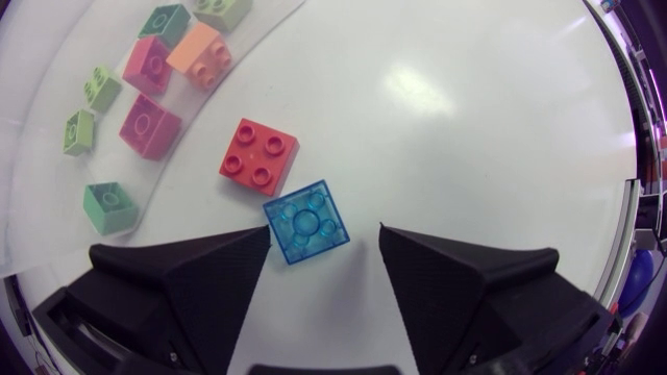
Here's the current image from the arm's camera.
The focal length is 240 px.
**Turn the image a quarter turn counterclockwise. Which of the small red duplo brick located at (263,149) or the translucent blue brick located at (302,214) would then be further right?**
the translucent blue brick

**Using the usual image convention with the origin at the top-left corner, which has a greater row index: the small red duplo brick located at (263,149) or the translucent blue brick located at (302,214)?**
the translucent blue brick

